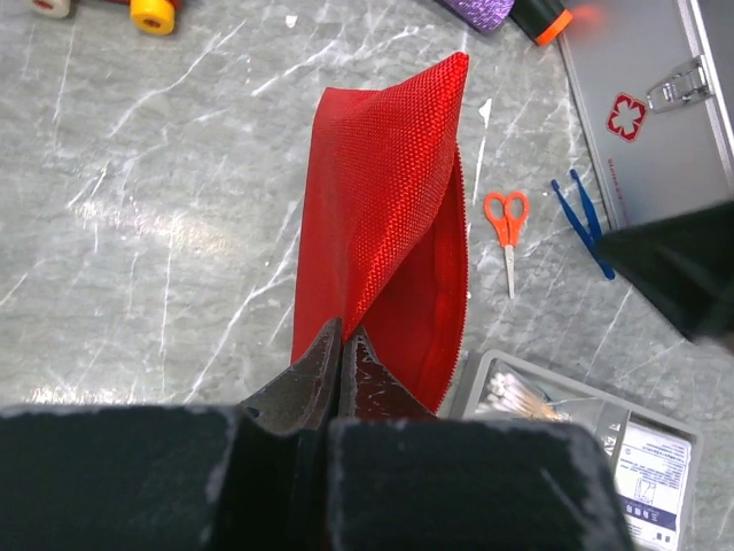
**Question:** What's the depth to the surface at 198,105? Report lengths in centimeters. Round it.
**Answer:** 32 cm.

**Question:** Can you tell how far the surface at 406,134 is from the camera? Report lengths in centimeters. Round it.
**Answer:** 12 cm.

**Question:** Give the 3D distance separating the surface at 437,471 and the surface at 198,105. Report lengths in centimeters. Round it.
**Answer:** 35 cm.

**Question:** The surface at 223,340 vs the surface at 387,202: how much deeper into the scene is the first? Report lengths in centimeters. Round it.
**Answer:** 19 cm.

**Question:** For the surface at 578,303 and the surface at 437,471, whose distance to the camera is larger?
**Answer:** The surface at 578,303.

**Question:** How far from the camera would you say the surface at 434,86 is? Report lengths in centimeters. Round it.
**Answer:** 12 cm.

